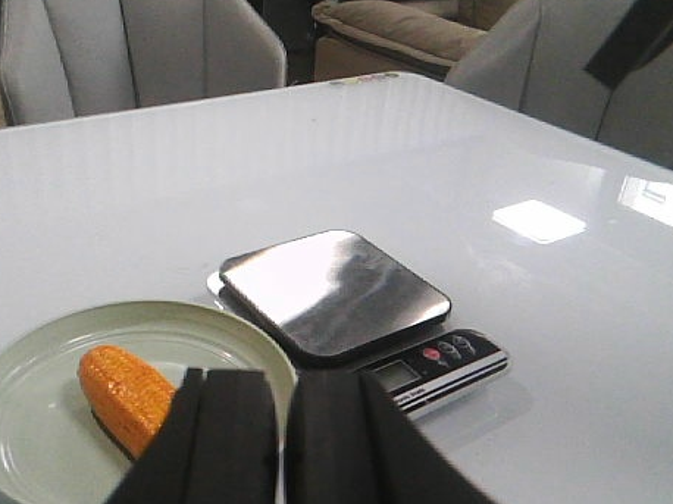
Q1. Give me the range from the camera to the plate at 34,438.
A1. 41.8 cm

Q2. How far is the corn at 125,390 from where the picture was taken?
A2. 41.1 cm

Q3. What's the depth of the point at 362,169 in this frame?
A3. 84.2 cm

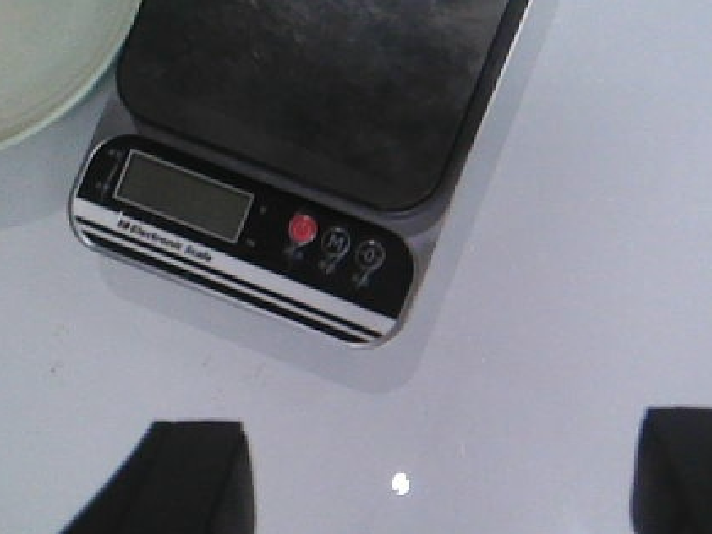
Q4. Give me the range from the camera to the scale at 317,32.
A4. 32.5 cm

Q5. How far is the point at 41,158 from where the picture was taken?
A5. 37.8 cm

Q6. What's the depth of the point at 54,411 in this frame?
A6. 37.1 cm

